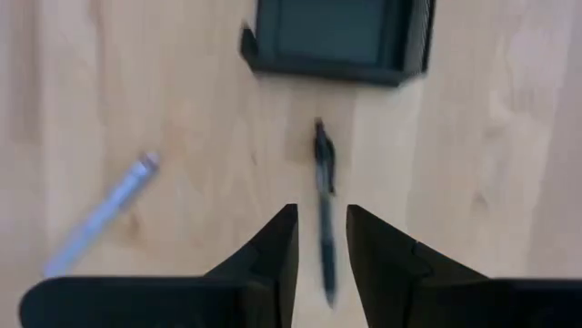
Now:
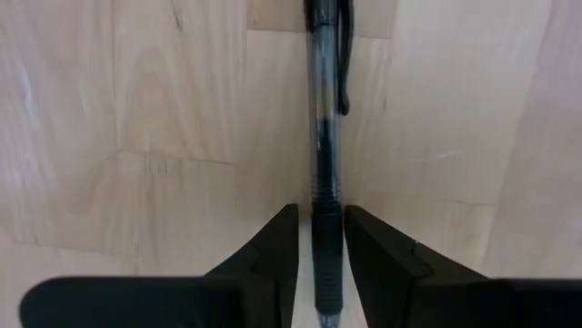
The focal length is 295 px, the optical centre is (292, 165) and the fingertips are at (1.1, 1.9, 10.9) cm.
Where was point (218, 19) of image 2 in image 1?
[272, 159]
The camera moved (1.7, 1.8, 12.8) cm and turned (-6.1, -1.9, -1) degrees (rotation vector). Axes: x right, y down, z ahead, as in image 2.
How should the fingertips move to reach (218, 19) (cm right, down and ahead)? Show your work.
Same point in image 1: (272, 159)
Lens distortion: small
Corrected for the turn = (272, 159) rotated by (6.1, 1.9, 1) degrees = (282, 127)
Shift in y = 127 - 19 = 108 px
Pixels from centre = 127 - 165 = -38 px
Depth = (focal length * move down - pixels from centre * move ahead) / shift = (295 * 1.8 - (-38) * 12.8) / 108 = (531 - (-486.4)) / 108 = 1017.4 / 108 = 9.4 cm
Right of the camera = (x - centre x) * depth / focal length = (218 - 292) * 9.4 / 295 = -2.4 cm
Down from the camera = (y - centre y) * depth / focal length = (19 - 165) * 9.4 / 295 = -4.7 cm
From the fingertips = (right, down, depth) - fingertips = (-2.4, -4.7, 9.4) - (1.1, 1.9, 10.9) = (-3.5, -6.6, -1.5) cm
Between the fingers? no
